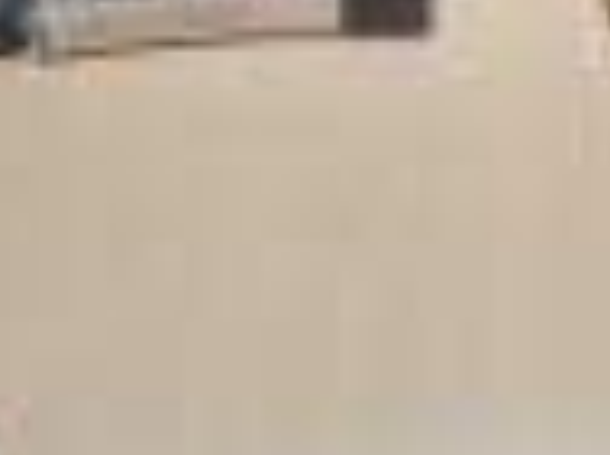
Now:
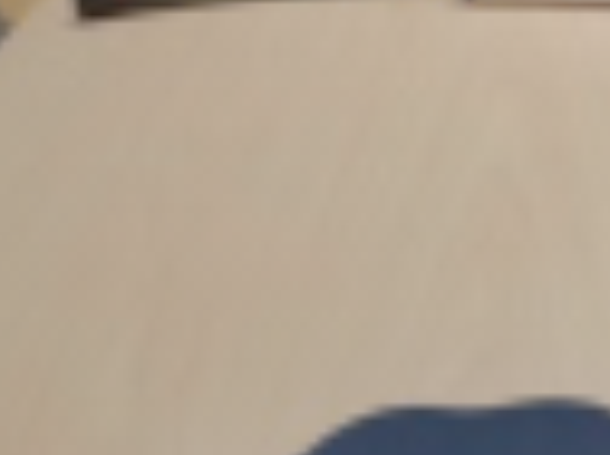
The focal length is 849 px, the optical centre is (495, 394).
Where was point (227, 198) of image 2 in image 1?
out of view
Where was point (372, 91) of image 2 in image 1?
out of view
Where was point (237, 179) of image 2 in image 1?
out of view
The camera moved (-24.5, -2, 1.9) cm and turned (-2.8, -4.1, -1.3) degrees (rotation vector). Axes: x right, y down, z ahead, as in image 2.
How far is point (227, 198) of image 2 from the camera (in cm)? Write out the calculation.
In image 1: out of view, so can't triangulate
Estimated depth: about 34.7 cm
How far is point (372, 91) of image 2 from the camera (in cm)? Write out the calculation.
In image 1: out of view, so can't triangulate
Estimated depth: about 40.0 cm
